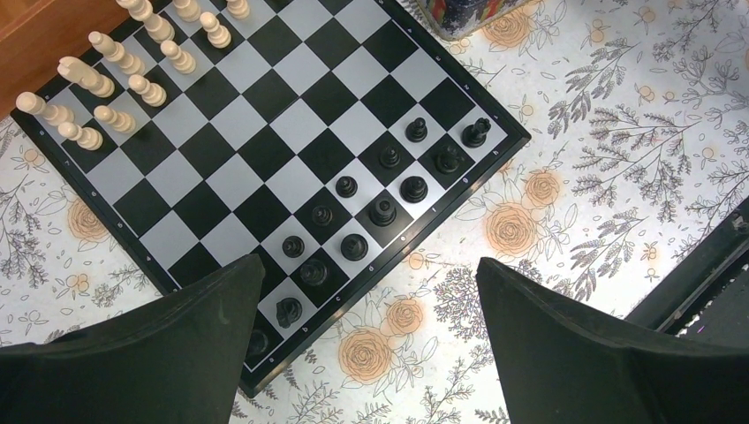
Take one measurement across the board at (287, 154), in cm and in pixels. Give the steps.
Actual size ~ 24.6 cm
Opposite edges: (175, 33), (391, 267)
Size in the image = sqrt((391 - 175)**2 + (267 - 33)**2) = 318 px
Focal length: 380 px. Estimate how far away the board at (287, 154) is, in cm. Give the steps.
Depth = focal length * actual size / size in the image = 380 * 24.6 / 318 = 29.4 cm
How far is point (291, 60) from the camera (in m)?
0.291
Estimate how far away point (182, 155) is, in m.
0.283
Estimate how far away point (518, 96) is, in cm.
30.7
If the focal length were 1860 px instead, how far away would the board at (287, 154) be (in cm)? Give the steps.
Depth = focal length * actual size / size in the image = 1860 * 24.6 / 318 = 143.9 cm
